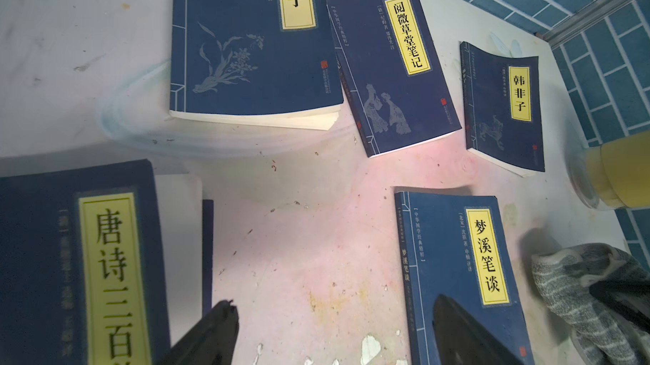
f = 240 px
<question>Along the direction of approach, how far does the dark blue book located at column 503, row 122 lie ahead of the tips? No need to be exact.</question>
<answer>28 cm</answer>
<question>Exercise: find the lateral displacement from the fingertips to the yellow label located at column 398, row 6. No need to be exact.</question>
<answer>8 cm right</answer>
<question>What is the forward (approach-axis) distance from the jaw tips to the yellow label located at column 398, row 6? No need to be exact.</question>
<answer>27 cm</answer>
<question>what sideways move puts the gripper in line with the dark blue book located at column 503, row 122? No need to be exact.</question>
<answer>25 cm right</answer>
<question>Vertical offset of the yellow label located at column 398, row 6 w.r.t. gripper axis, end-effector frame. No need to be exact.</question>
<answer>12 cm up</answer>
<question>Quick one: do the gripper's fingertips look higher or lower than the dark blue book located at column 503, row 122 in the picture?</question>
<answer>lower</answer>
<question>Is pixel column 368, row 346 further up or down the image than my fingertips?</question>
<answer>down</answer>
